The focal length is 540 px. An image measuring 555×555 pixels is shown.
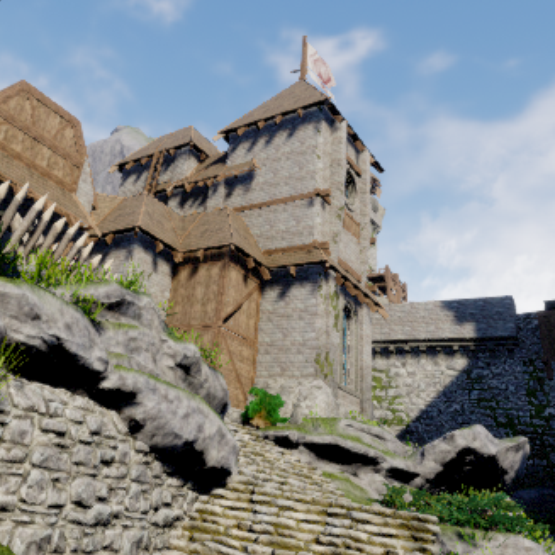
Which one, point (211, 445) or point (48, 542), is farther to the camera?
point (211, 445)

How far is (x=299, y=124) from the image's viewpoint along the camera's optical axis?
29.2 meters

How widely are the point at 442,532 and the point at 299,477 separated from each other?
665 cm

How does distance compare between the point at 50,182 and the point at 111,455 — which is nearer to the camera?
the point at 111,455

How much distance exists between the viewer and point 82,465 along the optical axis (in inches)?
369

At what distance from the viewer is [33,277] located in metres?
9.97

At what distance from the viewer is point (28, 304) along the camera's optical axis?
8.72 m

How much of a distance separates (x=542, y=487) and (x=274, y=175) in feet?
69.4

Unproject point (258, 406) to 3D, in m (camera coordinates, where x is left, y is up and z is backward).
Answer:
(0.91, -4.76, -21.91)

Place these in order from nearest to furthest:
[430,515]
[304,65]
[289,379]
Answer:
[430,515]
[289,379]
[304,65]

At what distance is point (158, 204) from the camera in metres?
27.1

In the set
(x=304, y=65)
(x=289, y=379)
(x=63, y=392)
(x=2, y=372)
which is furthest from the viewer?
(x=304, y=65)

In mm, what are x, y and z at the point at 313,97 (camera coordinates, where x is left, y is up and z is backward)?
(-1854, 9971, -29545)

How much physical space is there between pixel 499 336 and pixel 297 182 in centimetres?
1728

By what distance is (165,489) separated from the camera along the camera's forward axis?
12113mm

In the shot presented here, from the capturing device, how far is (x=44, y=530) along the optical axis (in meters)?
8.40

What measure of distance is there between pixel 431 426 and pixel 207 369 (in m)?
26.4

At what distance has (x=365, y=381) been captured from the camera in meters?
27.9

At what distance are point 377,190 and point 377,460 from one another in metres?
58.1

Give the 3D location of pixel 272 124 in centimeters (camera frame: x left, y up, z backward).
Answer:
(37, 871, -3019)

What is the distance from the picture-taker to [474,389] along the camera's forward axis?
123 ft

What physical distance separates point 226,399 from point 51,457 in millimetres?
7277

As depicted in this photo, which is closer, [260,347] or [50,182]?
[50,182]
